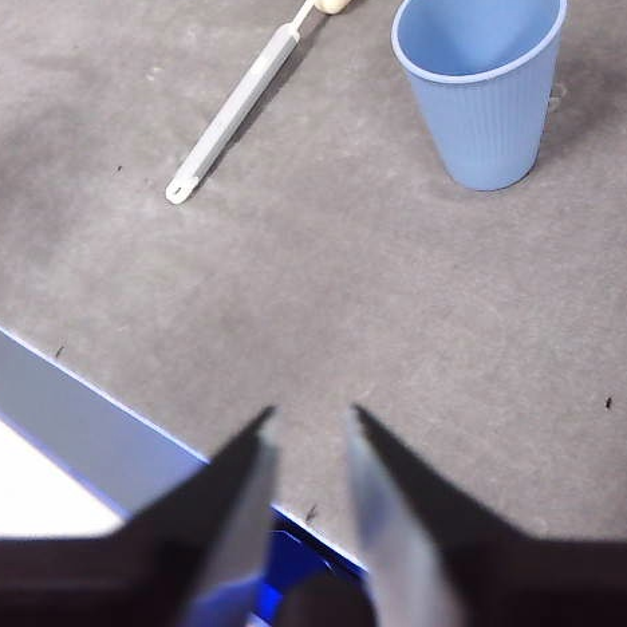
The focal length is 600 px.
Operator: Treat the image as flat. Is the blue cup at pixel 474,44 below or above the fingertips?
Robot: above
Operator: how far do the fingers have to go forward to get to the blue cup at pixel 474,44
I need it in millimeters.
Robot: roughly 261 mm
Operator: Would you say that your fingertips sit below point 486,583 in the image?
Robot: no
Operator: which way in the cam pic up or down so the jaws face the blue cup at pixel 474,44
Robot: up
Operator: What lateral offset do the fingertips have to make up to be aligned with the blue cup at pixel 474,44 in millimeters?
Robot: right 92 mm
